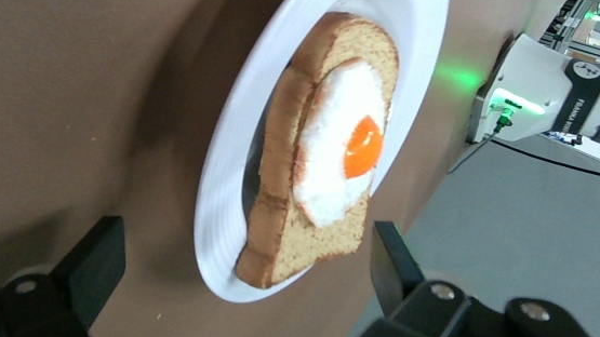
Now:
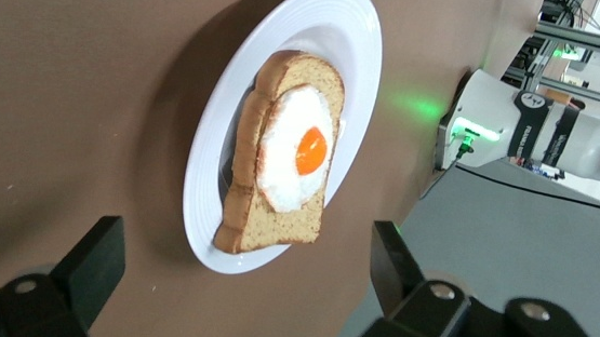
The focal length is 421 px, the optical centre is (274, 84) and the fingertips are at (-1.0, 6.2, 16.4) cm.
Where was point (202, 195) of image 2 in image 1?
[220, 212]
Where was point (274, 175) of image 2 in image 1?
[316, 183]
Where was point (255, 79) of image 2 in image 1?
[295, 53]
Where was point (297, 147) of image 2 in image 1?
[347, 144]
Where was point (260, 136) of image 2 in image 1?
[298, 132]
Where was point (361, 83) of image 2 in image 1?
[418, 54]
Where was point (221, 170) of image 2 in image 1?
[245, 176]
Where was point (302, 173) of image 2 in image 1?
[350, 176]
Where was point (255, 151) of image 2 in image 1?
[292, 152]
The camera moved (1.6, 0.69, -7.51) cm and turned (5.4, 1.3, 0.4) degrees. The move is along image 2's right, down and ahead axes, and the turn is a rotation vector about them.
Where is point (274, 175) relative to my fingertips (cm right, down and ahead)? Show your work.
In image 1: (316, 183)
Lens distortion: small
With the camera's turn undone = (316, 183) rotated by (-5.4, -1.3, -0.4) degrees = (308, 225)
Parallax in y = 225 - 175 = 50 px
Pixels from centre = 225 - 84 = 141 px
Depth = (focal length × move down - pixels from centre × move ahead) / parallax = (421 × 0.69 - 141 × (-7.51)) / 50 = (290.49 - (-1058.91)) / 50 = 1349.4 / 50 = 27.0 cm
Right of the camera = (x - centre x) × depth / focal length = (274 - 274) × 27.0 / 421 = 0.0 cm
Down from the camera = (y - centre y) × depth / focal length = (175 - 84) × 27.0 / 421 = 5.8 cm
From the fingertips = (right, down, depth) - fingertips = (0.0, 5.8, 27.0) - (-1.0, 6.2, 16.4) = (1.0, -0.4, 10.6) cm
Is that point where the fingertips would close? no
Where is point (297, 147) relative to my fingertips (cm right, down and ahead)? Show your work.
In image 1: (347, 144)
Lens distortion: small
With the camera's turn undone = (347, 144) rotated by (-5.4, -1.3, -0.4) degrees = (339, 184)
Parallax in x = 339 - 297 = 42 px
Pixels from centre = 339 - 274 = 65 px
Depth = (focal length × move right - pixels from centre × move ahead) / parallax = (421 × 1.6 - 65 × (-7.51)) / 42 = (673.6 - (-488.15)) / 42 = 1161.75 / 42 = 27.7 cm
Right of the camera = (x - centre x) × depth / focal length = (297 - 274) × 27.7 / 421 = 1.5 cm
Down from the camera = (y - centre y) × depth / focal length = (147 - 84) × 27.7 / 421 = 4.1 cm
From the fingertips = (right, down, depth) - fingertips = (1.5, 4.1, 27.7) - (-1.0, 6.2, 16.4) = (2.5, -2.1, 11.3) cm
Is that point where the fingertips would close? no
